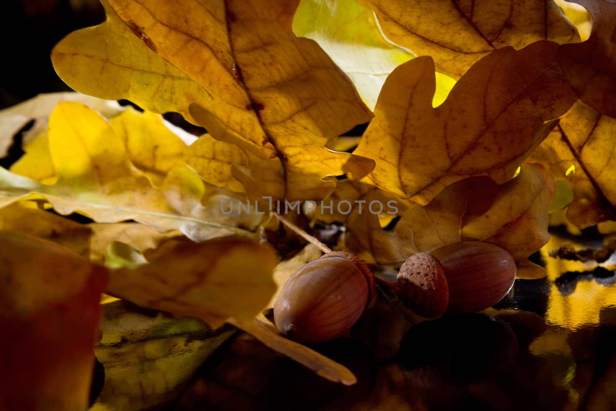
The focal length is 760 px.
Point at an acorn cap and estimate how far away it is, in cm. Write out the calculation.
Position in the image: (423, 285)
Endpoints: (413, 254), (434, 317)
Apparent size = √((434 - 413)² + (317 - 254)²) = 66 px
Actual size ≈ 1.5 cm
Distance from the camera = focal length · actual size / apparent size = 760 · 1.5 / 66 = 17.3 cm
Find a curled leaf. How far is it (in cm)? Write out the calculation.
Position in the image: (463, 121)
Endpoints: (358, 154), (563, 78)
Apparent size = √((563 - 358)² + (154 - 78)²) = 219 px
Actual size ≈ 5.2 cm
Distance from the camera = focal length · actual size / apparent size = 760 · 5.2 / 219 = 18.0 cm
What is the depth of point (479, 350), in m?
0.171
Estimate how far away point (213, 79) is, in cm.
17.4
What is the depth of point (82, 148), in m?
0.233
